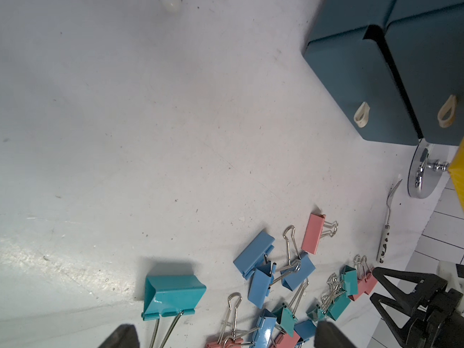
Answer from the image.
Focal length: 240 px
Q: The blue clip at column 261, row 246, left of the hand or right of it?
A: right
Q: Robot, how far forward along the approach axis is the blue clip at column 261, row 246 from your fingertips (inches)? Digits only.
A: 6.2
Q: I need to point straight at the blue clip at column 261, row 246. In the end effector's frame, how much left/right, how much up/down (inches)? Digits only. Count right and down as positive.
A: 1.9, 3.3
